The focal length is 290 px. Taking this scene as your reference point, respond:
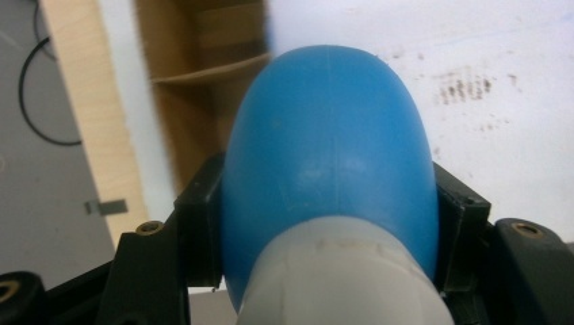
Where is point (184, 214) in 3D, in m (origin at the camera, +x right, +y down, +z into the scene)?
(-0.026, 0.013, 0.074)

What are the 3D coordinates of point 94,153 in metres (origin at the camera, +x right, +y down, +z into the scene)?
(-0.288, -0.014, 0.436)

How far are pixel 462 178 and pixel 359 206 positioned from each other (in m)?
0.40

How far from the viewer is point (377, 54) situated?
37.4 centimetres

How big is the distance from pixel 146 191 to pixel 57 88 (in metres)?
0.97

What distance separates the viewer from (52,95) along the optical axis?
1.10m

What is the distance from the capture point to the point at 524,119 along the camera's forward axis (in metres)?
0.38

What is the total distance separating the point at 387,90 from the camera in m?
0.08

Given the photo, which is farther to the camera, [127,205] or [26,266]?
[26,266]

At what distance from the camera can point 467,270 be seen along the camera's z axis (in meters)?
0.08

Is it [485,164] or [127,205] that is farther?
[127,205]

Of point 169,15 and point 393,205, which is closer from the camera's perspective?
point 393,205

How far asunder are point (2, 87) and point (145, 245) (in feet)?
4.92

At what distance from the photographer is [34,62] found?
107.8cm

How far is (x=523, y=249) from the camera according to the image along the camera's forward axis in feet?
0.21

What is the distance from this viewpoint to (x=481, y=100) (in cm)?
38.1

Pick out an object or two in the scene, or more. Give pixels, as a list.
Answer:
- pale grey cap (341,278)

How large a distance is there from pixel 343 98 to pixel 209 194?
0.143 ft
